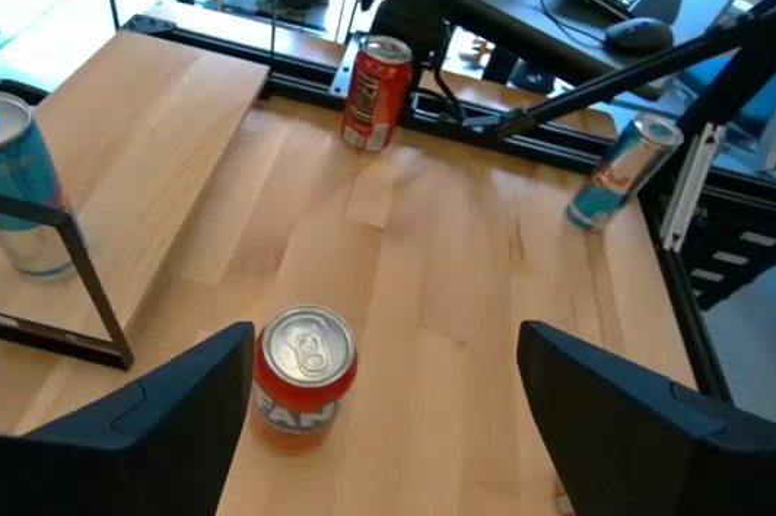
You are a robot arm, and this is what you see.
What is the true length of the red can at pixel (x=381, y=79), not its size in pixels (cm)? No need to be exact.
13 cm
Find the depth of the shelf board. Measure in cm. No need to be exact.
47 cm
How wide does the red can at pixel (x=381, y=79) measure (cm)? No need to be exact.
6 cm
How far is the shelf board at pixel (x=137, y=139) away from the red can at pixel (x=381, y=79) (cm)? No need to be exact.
26 cm
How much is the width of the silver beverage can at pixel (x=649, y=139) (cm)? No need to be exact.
5 cm
